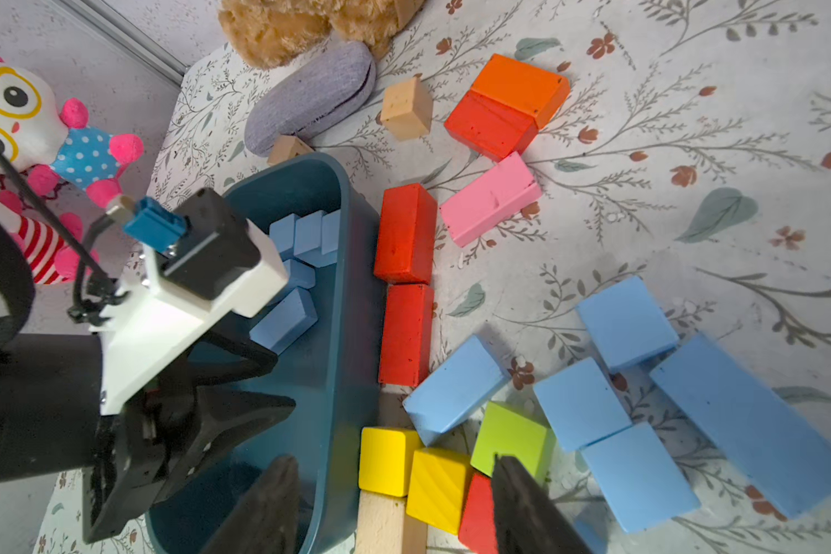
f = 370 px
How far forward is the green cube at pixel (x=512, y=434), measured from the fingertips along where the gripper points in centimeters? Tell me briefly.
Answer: 6.3 cm.
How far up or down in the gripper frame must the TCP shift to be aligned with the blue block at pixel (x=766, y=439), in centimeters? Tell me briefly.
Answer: The gripper should go 3.1 cm down.
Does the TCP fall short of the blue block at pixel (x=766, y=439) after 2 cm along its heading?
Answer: yes
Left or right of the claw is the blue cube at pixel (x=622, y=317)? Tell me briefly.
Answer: Going by the photo, right.
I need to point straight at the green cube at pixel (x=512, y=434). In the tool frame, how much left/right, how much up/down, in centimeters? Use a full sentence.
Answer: The gripper should go 5.4 cm to the right and 5.7 cm down.
